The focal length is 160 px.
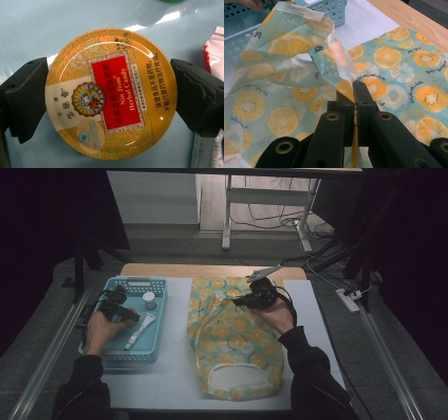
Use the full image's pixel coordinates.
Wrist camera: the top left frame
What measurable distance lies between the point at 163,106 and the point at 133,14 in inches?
2.71

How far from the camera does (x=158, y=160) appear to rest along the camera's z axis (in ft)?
0.374

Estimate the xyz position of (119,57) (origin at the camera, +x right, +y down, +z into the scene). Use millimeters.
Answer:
(3, -12, 75)

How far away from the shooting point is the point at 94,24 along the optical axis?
0.357ft

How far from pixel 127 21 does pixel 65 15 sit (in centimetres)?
4.3

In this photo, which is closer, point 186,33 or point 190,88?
point 190,88

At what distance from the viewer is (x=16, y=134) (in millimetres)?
59

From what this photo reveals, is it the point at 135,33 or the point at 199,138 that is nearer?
the point at 135,33

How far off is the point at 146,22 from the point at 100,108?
72 mm

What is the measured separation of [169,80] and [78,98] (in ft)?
0.138

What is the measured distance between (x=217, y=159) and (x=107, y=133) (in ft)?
0.229

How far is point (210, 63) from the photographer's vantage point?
0.101 metres

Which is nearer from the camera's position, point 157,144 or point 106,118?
point 106,118

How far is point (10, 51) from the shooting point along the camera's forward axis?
10.3 centimetres

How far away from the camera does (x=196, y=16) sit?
0.117 metres

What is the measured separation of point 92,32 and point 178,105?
0.052m

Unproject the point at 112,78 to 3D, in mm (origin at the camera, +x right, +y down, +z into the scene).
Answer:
(0, -3, 75)

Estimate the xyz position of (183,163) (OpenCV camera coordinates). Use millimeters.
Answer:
(49, 55, 116)

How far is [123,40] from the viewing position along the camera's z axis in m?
0.075

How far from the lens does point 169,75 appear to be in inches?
2.97

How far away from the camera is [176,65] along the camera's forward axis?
0.081 meters
